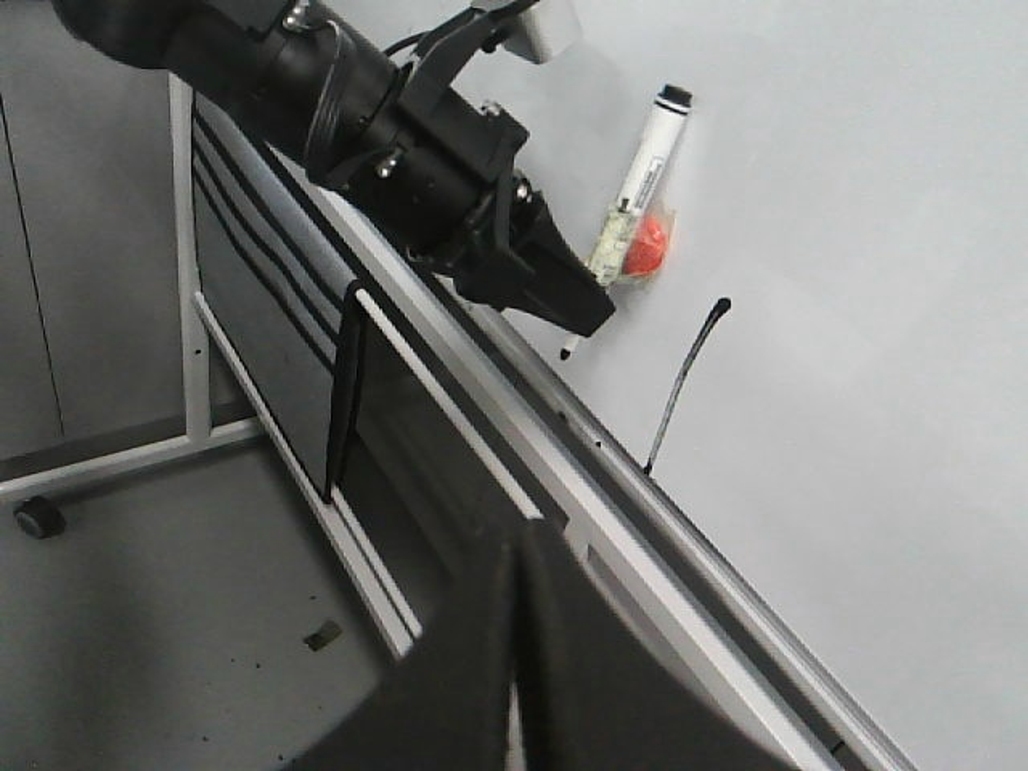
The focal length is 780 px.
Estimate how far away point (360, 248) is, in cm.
61.8
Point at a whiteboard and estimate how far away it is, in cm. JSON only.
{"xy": [847, 193], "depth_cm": 28.5}
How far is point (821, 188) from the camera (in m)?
0.293
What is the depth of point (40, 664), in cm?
105.9
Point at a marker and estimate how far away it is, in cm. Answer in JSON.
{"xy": [669, 116], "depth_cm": 34.2}
